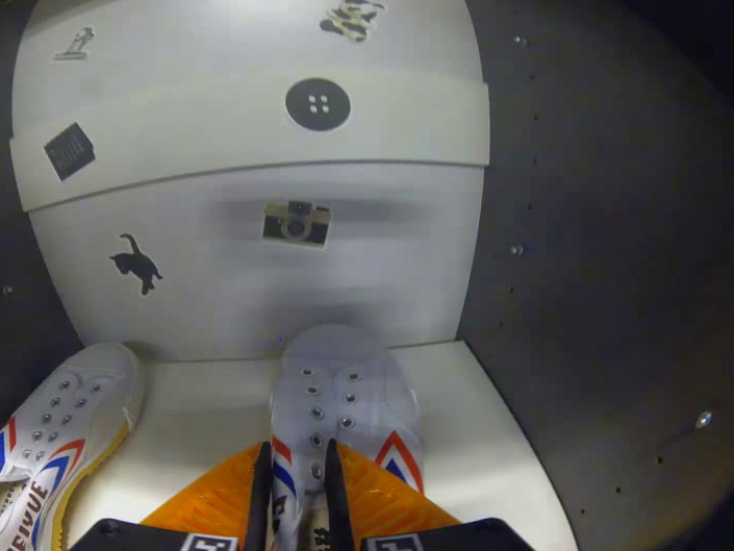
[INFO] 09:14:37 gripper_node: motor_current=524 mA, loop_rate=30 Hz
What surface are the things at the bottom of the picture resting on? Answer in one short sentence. They are resting on a flat, pale shelf between dark side walls.
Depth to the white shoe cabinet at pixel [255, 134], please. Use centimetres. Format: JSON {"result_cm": 20}
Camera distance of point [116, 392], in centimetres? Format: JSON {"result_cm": 18}
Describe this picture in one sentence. A gripper with orange fingers is at a white lace-up shoe with red and blue markings, with another shoe to the left and a white panel with sticker-like pictures such as a cat, a camera and a button behind.
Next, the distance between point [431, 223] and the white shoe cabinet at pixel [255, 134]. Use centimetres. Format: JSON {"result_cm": 15}
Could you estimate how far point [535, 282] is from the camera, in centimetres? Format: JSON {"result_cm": 20}
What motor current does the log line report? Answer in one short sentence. The motor current is 524 mA.
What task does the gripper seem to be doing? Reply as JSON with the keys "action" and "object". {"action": "picking up or placing", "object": "shoe"}
